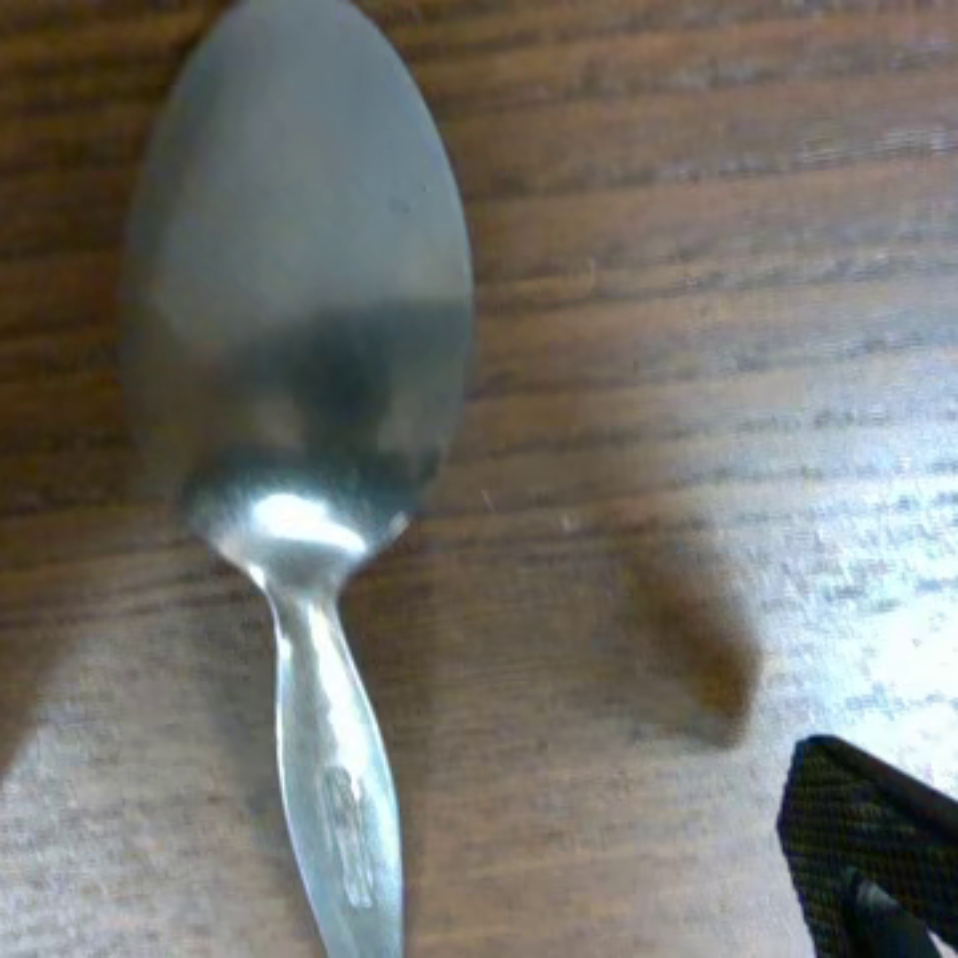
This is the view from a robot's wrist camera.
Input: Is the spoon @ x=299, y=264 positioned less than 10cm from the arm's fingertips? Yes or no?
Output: Yes.
